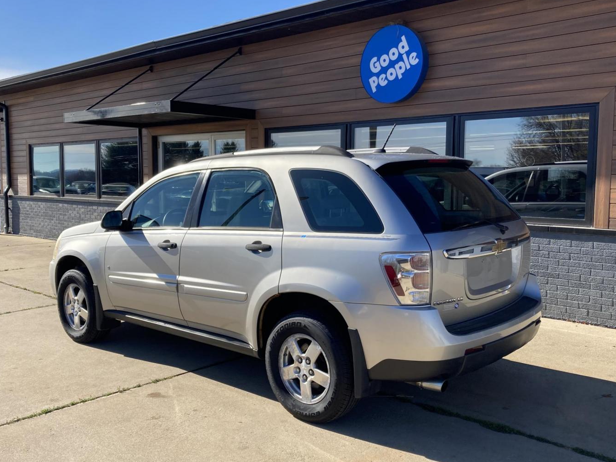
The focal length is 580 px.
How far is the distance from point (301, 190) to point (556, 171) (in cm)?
388

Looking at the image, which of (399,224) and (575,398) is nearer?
(399,224)

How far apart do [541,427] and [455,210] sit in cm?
157

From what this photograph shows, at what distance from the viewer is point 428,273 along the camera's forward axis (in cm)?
339

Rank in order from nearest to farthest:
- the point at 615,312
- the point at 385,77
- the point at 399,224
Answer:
the point at 399,224, the point at 615,312, the point at 385,77

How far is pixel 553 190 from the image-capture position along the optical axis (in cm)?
670

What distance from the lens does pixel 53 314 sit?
690cm

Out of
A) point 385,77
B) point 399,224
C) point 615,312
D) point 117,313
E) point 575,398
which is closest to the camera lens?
point 399,224

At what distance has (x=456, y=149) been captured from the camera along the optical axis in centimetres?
738

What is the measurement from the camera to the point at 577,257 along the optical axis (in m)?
6.51

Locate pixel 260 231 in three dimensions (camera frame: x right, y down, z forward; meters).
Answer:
(-0.34, 0.00, 4.19)

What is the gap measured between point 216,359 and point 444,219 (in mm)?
2697

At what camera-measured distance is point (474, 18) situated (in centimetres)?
711

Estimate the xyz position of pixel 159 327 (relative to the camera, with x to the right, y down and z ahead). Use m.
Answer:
(-1.28, 0.83, 4.98)

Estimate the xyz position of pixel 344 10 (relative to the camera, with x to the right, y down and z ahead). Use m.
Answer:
(0.49, -2.92, 7.75)

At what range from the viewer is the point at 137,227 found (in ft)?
17.0

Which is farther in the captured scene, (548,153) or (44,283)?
(44,283)

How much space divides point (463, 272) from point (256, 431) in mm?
1689

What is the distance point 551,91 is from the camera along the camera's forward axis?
6595 mm

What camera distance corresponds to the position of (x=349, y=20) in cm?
821

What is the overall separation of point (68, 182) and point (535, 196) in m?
11.3

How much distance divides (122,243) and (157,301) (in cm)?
69
